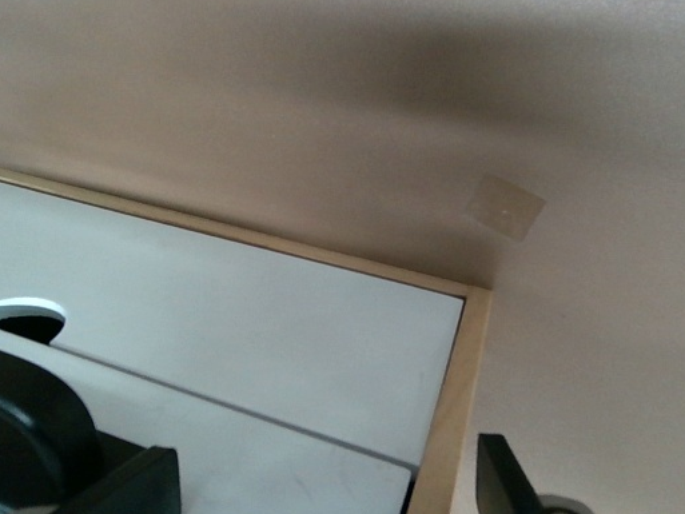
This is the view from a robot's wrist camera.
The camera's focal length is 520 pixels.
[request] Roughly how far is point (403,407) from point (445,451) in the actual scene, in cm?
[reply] 2.1 cm
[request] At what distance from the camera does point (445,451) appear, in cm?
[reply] 16.4 cm
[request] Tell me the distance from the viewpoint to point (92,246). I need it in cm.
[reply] 24.6 cm
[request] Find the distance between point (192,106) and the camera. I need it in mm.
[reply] 253 mm
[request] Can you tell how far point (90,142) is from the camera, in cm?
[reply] 28.5 cm
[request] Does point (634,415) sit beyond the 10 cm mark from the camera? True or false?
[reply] true
